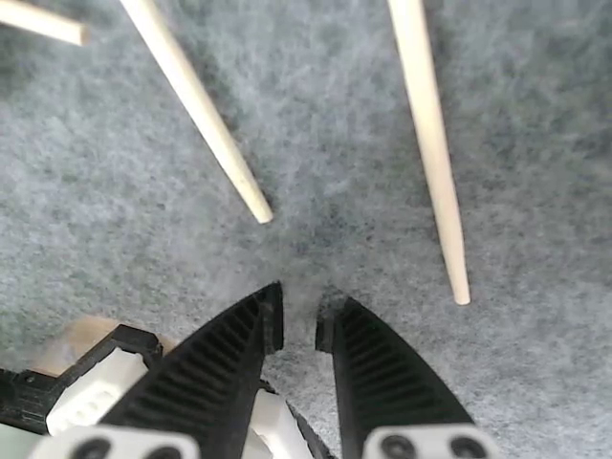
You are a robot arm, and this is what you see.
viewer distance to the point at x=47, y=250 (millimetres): 142
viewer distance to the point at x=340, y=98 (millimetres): 98
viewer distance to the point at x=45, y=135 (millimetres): 116
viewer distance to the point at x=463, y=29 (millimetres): 86
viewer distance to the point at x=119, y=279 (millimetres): 145
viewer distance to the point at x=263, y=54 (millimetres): 95
